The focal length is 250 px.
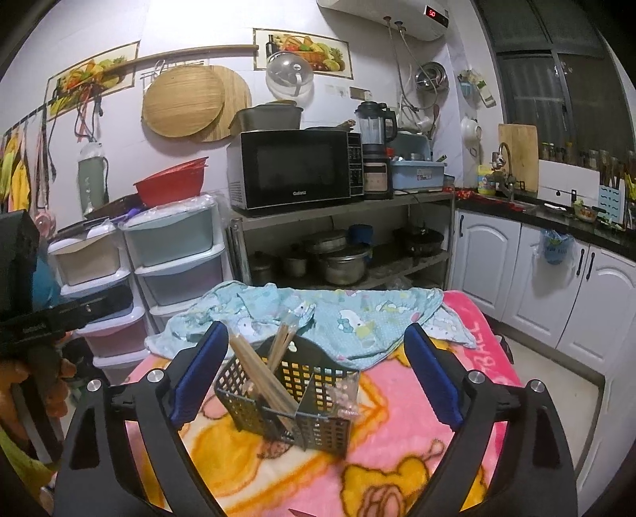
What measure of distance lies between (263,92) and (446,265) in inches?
54.99

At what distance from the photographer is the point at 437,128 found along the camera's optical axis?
1386mm

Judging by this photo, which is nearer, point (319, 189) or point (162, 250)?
point (162, 250)

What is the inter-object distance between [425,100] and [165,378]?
1.891 metres

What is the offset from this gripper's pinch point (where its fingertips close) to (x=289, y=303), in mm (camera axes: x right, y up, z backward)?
(-59, -59, -418)

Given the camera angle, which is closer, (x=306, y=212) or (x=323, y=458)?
(x=323, y=458)

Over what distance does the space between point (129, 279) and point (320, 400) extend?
778mm

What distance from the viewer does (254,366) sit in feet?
0.847

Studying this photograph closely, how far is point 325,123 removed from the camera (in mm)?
1138

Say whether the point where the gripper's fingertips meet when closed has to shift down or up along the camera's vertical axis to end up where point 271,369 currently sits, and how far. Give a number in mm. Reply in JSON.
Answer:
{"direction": "down", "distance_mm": 103}

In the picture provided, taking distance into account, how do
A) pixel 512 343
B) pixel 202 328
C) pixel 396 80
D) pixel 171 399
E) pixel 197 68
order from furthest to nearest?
pixel 396 80 → pixel 512 343 → pixel 197 68 → pixel 202 328 → pixel 171 399

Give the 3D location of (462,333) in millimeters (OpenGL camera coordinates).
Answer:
(322, -160, -452)

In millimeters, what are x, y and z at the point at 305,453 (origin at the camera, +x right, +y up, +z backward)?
(-15, -267, -263)

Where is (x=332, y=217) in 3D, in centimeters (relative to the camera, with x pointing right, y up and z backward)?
(9.0, 23.5, -130.1)

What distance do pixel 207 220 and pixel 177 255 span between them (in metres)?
0.150

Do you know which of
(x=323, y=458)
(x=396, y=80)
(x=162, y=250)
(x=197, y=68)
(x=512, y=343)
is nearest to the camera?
(x=323, y=458)

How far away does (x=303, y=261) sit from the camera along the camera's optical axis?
108.5cm

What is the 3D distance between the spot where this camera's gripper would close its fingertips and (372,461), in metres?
0.266

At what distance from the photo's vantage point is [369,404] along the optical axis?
1.105ft

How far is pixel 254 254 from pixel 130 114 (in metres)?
0.911

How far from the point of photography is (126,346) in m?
0.691

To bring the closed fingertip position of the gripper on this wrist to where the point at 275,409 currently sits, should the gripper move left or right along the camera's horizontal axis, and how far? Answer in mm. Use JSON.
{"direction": "left", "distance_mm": 50}

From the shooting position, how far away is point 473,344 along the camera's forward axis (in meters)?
0.410

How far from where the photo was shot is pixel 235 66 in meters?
0.838

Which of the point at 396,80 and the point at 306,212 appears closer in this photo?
the point at 306,212

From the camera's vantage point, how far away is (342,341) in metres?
0.470

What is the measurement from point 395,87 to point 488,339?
1548 millimetres
